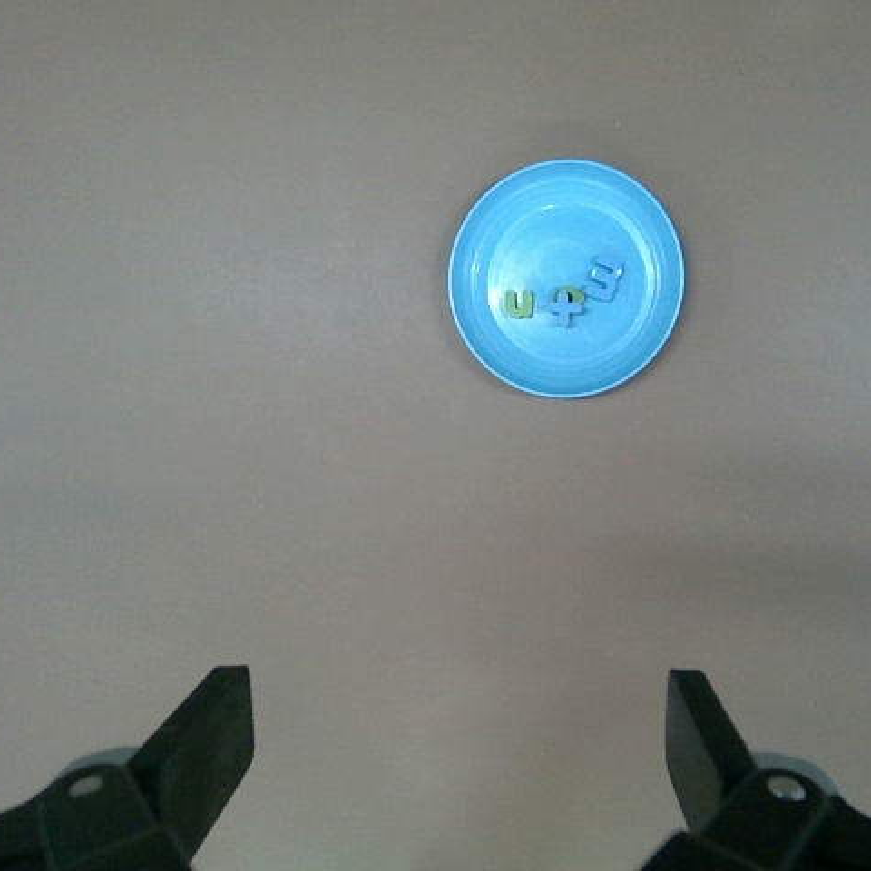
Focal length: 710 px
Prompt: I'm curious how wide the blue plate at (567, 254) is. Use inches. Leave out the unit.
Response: 7.8

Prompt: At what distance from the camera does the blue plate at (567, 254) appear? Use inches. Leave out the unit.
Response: 24.1

